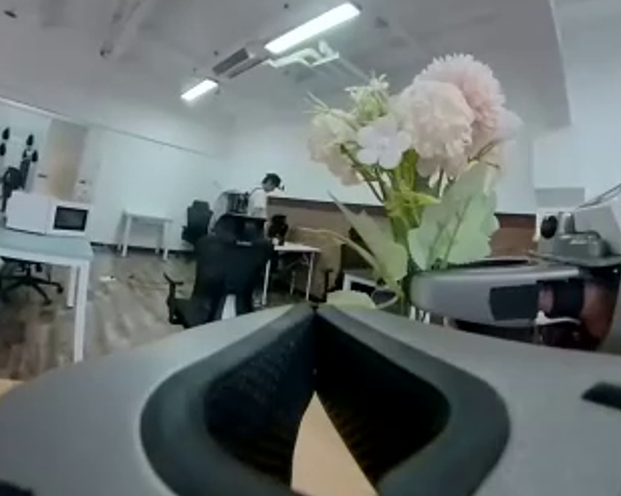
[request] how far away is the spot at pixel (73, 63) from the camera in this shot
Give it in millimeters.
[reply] It's about 3693 millimeters away.
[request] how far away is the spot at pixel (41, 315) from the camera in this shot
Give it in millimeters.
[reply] It's about 2026 millimeters away.
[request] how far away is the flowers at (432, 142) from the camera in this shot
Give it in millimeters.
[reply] It's about 141 millimeters away.
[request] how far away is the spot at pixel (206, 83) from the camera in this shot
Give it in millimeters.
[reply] It's about 3558 millimeters away.
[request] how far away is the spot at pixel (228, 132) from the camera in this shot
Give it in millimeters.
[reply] It's about 5452 millimeters away.
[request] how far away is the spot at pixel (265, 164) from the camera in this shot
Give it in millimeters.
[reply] It's about 4821 millimeters away.
